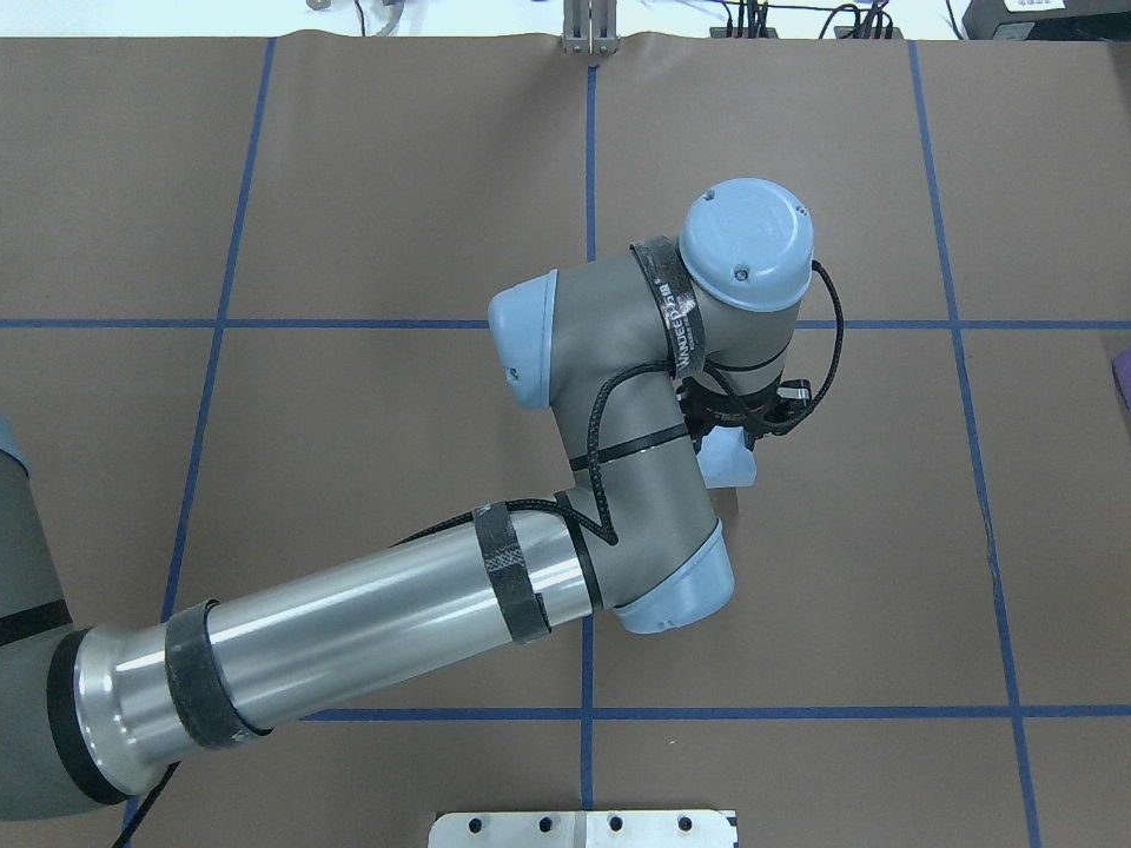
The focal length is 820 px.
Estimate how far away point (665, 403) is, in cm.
48.2
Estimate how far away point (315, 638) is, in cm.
44.0
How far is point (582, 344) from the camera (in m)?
0.47
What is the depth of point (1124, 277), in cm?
93.1
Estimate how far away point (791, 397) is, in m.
0.68
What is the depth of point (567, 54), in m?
1.02
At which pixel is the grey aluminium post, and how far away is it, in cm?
(589, 27), 99.0 cm
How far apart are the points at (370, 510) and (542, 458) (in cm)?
17.9
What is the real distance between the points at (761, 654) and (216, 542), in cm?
54.2
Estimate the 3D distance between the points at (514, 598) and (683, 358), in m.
0.17
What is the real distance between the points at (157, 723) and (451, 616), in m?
0.16
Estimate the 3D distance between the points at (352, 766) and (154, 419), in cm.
40.9
